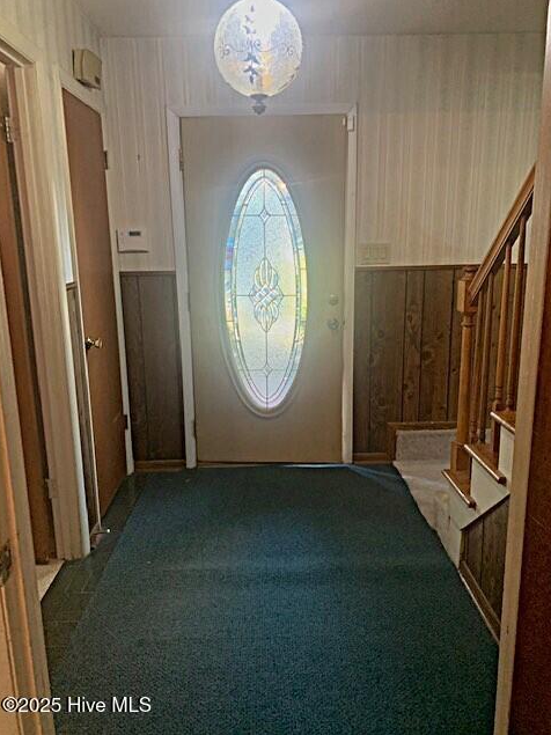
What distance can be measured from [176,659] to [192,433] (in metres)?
1.62

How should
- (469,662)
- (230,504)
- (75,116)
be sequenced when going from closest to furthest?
(469,662) → (75,116) → (230,504)

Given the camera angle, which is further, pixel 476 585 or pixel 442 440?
pixel 442 440

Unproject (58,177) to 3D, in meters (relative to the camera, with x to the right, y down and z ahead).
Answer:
(-0.89, -0.78, 2.31)

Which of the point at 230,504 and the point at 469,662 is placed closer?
the point at 469,662

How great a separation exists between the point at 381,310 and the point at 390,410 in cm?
61

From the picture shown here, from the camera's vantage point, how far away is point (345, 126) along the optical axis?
10.0ft

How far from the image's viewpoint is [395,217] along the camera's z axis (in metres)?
3.19

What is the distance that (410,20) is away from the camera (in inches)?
109

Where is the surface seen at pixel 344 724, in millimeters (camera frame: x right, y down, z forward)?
(201, 1042, 1649)

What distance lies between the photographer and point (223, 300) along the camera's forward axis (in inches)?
128

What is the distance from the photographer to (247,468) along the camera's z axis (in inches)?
135

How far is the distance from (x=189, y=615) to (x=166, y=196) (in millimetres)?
2155

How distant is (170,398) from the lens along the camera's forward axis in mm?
3376

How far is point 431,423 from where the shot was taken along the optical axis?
3.44m

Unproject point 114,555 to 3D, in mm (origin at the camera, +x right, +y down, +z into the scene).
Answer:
(-725, 842, 2531)

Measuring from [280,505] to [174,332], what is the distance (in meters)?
1.16

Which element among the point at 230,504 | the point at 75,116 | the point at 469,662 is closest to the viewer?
the point at 469,662

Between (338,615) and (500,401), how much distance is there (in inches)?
39.4

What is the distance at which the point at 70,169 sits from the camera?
2.46m

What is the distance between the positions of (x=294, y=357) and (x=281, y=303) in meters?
0.32

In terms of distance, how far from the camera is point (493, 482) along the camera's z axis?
6.68 ft

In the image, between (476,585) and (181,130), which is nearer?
(476,585)
